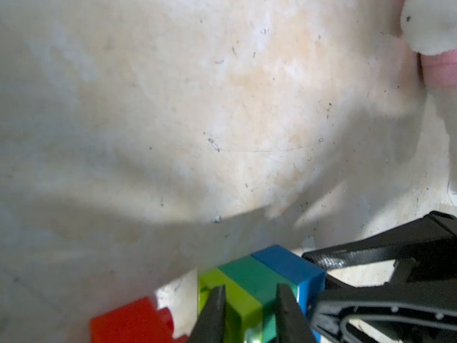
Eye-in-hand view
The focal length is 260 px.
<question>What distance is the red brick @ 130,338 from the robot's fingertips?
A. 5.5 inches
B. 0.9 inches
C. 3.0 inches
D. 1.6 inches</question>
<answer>D</answer>
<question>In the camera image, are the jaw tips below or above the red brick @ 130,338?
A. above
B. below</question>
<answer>A</answer>
